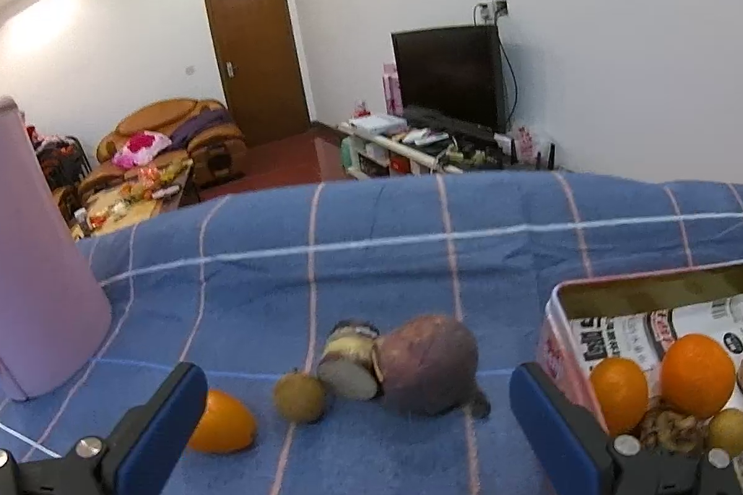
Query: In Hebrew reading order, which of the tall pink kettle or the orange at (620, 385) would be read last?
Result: the tall pink kettle
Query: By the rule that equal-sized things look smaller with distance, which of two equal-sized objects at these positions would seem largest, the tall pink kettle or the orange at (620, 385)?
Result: the orange
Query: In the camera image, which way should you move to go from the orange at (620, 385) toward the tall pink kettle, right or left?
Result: left
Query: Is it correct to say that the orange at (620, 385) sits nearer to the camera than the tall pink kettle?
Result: yes
